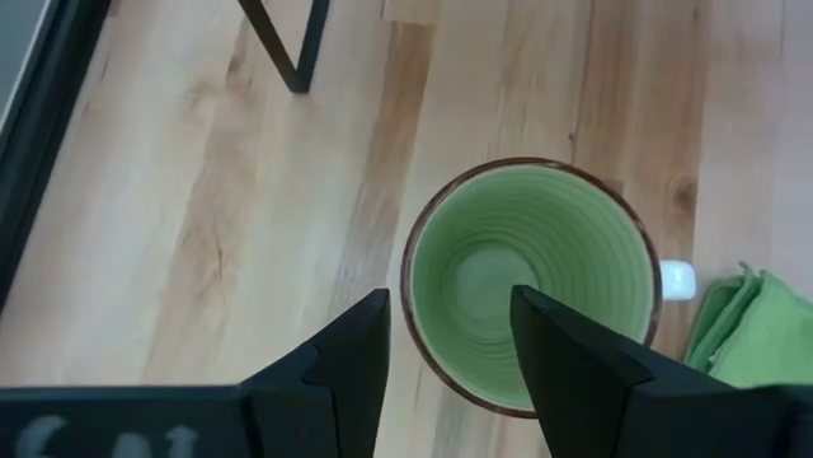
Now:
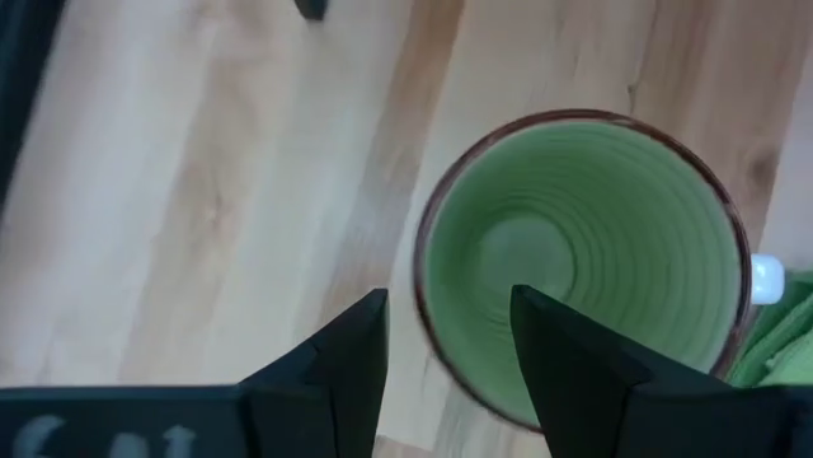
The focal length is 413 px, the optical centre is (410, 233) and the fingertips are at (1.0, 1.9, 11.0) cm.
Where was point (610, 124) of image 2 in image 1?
[546, 167]
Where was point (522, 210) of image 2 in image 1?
[489, 242]
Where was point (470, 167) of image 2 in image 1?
[440, 207]
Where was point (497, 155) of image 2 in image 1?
[461, 197]
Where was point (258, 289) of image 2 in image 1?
[259, 329]
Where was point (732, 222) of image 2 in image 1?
[643, 233]
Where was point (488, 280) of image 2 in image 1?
[466, 304]
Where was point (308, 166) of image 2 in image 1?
[300, 217]
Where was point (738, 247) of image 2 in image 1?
[650, 258]
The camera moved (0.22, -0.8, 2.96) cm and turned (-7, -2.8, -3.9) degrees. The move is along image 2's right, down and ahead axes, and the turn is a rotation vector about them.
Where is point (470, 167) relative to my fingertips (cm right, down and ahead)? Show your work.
Same point in image 1: (440, 207)
Lens distortion: small
With the camera's turn undone = (440, 207) rotated by (7, 2.8, 3.9) degrees = (464, 158)
Parallax in y = 158 - 167 = -9 px, too small to triangulate
Estimated depth ≈ 11.4 cm
Right of the camera = (x - centre x) * depth / focal length = (470 - 410) * 11.4 / 413 = 1.7 cm
Down from the camera = (y - centre y) * depth / focal length = (167 - 233) * 11.4 / 413 = -1.8 cm
Offset = (right, down, depth) - fingertips = (1.7, -1.8, 11.4) - (1.0, 1.9, 11.0) = (0.7, -3.7, 0.4) cm
Between the fingers? no
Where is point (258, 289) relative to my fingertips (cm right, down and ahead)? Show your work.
Same point in image 1: (259, 329)
Lens distortion: small
With the camera's turn undone = (259, 329) rotated by (7, 2.8, 3.9) degrees = (280, 267)
Parallax in x = 280 - 258 = 22 px
Pixels from centre = 280 - 410 = -130 px
Depth = (focal length * move right - pixels from centre * move ahead) / parallax = (413 * 0.22 - (-130) * 2.96) / 22 = (90.86 - (-384.8)) / 22 = 475.66 / 22 = 21.6 cm
Right of the camera = (x - centre x) * depth / focal length = (258 - 410) * 21.6 / 413 = -7.9 cm
Down from the camera = (y - centre y) * depth / focal length = (289 - 233) * 21.6 / 413 = 2.9 cm
Offset = (right, down, depth) - fingertips = (-7.9, 2.9, 21.6) - (1.0, 1.9, 11.0) = (-8.9, 1.0, 10.6) cm
Between the fingers? no
